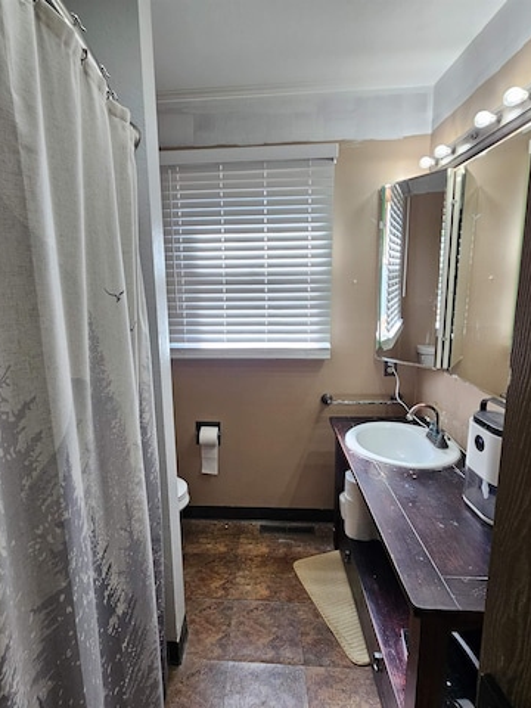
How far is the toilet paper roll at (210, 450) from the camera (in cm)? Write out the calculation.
Edges: (208, 425), (208, 475)
True size ~ 32.1 cm
Size in the image = 475 - 425 = 50 px
Focal length ~ 380 px
Depth = focal length * true size / size in the image = 380 * 32.1 / 50 = 244.0 cm
